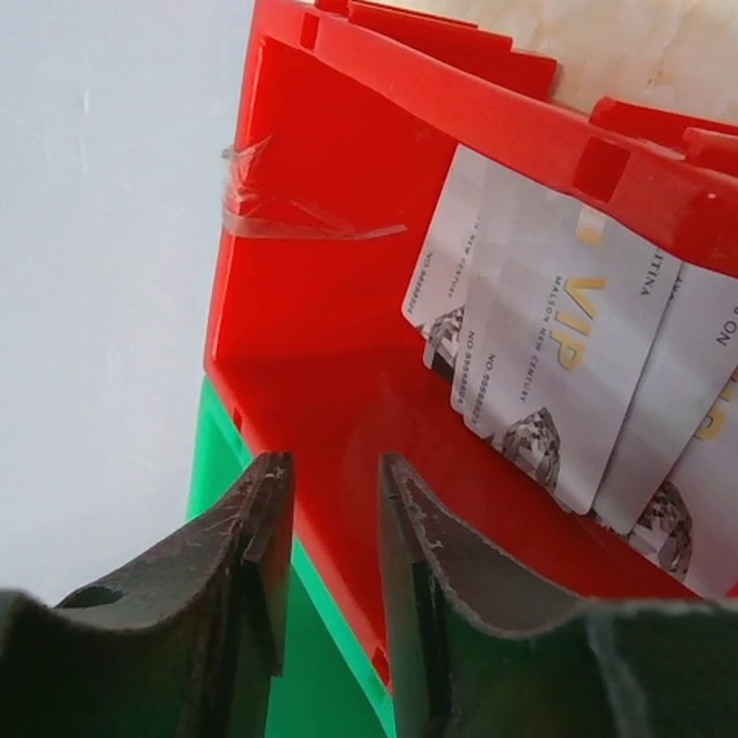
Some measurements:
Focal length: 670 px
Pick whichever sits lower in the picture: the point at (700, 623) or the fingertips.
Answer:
The point at (700, 623)
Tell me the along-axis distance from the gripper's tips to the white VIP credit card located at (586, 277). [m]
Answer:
0.050 meters
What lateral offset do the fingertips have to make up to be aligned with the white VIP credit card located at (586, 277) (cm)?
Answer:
Right: 6.6 centimeters
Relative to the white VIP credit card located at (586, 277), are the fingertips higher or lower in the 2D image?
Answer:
Lower
